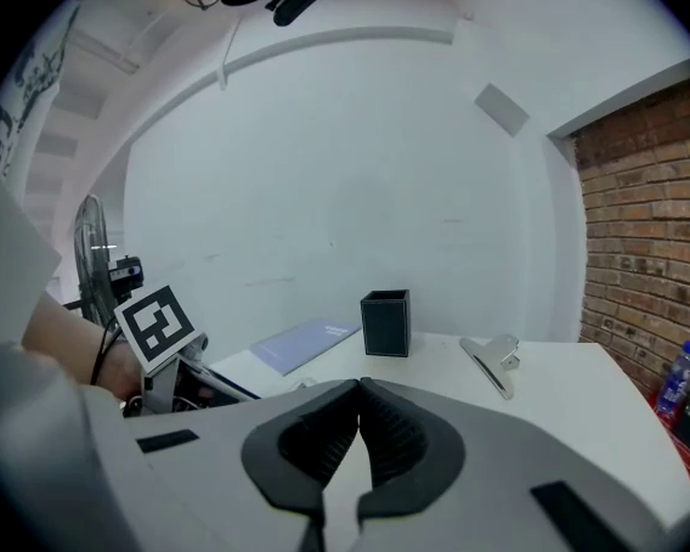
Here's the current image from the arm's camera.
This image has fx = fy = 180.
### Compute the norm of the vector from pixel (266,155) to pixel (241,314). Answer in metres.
0.749 metres.

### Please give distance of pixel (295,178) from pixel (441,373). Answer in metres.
0.828 metres.

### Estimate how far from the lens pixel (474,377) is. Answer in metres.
0.243 metres.

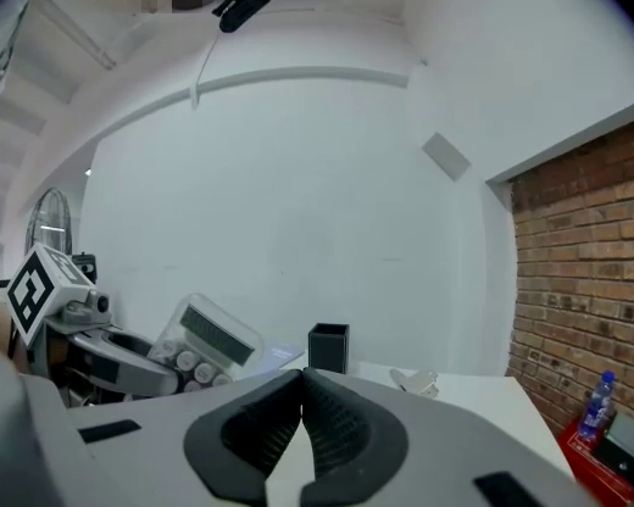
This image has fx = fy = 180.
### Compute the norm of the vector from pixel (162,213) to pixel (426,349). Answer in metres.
1.539 metres.

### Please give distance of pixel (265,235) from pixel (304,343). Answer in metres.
0.512 metres.

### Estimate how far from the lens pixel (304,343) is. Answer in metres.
0.751 metres.

